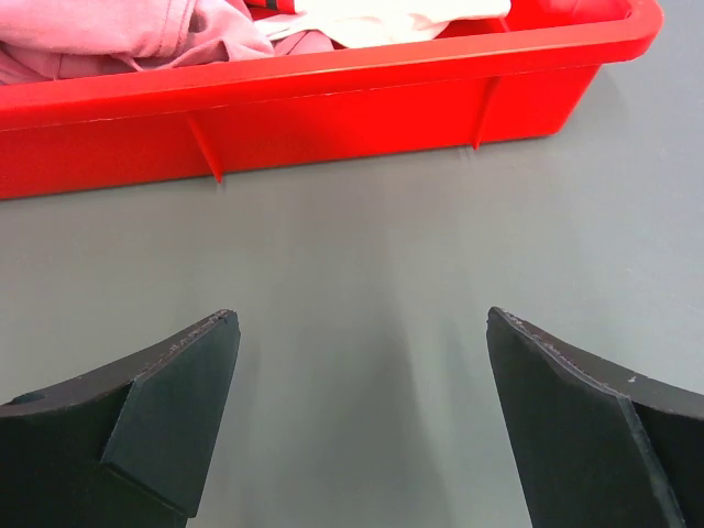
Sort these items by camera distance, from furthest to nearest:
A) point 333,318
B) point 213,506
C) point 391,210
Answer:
point 391,210
point 333,318
point 213,506

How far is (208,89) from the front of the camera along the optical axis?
177 millimetres

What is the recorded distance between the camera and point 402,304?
21.1cm

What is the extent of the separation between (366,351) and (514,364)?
89 mm

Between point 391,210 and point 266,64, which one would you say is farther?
point 391,210

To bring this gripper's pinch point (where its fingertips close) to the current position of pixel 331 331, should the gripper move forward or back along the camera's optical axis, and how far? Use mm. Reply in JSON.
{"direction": "forward", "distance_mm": 56}

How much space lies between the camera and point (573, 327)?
20.4 centimetres

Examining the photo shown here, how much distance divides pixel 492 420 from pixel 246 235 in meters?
0.151

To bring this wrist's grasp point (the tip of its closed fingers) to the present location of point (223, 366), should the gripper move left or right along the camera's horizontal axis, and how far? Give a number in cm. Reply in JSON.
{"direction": "left", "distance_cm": 4.3}

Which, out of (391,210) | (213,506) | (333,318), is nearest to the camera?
(213,506)

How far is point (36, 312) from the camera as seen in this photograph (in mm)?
213

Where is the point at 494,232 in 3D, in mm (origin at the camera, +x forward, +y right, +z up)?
(229, 73, 17)

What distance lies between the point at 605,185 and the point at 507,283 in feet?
0.297

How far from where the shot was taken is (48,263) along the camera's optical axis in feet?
0.740

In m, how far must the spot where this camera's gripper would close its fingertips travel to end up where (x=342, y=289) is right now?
0.067

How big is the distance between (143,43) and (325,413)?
0.647ft

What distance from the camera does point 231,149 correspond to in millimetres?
229

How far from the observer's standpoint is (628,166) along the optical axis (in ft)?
0.818

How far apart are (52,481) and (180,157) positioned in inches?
7.70

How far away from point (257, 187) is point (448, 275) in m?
0.118

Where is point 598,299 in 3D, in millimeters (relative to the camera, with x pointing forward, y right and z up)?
(211, 119, -17)

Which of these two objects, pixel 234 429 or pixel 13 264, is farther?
pixel 13 264

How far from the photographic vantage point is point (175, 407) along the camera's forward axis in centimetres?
10.1

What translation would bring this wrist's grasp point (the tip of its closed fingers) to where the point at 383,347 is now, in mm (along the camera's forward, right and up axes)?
(52, 11, -19)

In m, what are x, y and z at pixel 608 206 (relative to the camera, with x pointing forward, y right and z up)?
(0.236, 0.139, 0.032)

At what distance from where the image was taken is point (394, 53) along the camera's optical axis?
0.183 m

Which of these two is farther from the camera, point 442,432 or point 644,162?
point 644,162
